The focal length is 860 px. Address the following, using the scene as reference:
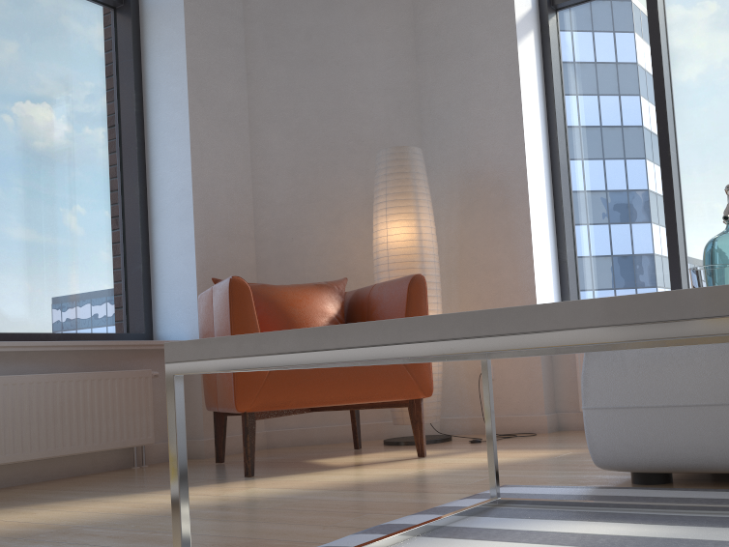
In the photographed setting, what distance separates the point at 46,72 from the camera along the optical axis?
4.40 metres

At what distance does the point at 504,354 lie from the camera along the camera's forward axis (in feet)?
7.21

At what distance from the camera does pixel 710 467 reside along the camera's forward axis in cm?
227

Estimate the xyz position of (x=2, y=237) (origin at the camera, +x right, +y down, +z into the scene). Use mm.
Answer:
(-1685, -166, 4085)

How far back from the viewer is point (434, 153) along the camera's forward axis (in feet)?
16.3

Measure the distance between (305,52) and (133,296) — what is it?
1.69 meters

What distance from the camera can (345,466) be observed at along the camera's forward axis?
3510 mm

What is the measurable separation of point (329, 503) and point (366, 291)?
169cm

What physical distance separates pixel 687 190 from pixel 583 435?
4.81 ft

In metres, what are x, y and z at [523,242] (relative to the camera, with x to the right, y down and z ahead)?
(0.86, -0.17, 4.62)

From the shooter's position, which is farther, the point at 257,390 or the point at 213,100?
the point at 213,100

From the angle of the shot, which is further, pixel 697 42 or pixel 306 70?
pixel 306 70

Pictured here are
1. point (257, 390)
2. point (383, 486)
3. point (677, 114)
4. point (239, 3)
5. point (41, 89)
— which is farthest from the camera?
point (239, 3)

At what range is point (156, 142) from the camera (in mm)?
4644

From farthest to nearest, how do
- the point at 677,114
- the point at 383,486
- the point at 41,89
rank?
the point at 677,114 > the point at 41,89 > the point at 383,486

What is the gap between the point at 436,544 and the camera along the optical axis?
1752 millimetres

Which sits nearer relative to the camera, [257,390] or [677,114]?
[257,390]

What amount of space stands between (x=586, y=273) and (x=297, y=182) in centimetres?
173

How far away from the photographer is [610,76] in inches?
192

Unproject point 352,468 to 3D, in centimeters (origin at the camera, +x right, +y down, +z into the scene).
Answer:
(-5, 78, 342)

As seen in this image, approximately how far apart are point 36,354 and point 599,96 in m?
3.29

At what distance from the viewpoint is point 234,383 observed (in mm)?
3345

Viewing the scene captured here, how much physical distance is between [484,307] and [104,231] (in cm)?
207
